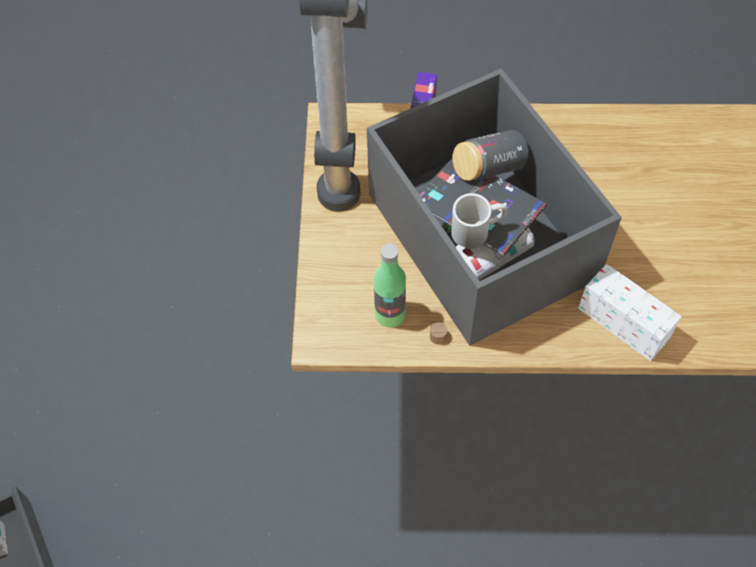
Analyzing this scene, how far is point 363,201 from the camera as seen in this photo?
6.804 feet

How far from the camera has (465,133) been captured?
2060 mm

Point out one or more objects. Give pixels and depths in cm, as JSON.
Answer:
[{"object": "book", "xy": [495, 193], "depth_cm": 191.8}, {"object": "cylinder", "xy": [438, 333], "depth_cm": 188.6}]

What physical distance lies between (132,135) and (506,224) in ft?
5.699

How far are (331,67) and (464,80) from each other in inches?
65.07

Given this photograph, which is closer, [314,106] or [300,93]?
[314,106]

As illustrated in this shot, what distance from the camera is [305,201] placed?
6.808ft

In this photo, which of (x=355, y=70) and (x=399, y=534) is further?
(x=355, y=70)

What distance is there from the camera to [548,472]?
264.4 centimetres

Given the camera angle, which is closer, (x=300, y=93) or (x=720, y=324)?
(x=720, y=324)

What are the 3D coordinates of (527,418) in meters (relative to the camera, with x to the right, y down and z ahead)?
(0.405, 0.365, 2.721)

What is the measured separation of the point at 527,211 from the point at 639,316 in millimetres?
283

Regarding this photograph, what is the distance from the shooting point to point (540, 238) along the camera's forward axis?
6.622 feet

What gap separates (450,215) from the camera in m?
1.892

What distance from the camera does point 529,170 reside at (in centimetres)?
202.2

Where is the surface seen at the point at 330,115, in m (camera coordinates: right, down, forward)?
(-0.087, -0.307, 1.834)

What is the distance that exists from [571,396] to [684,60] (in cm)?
131.2

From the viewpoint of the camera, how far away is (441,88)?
3303 millimetres
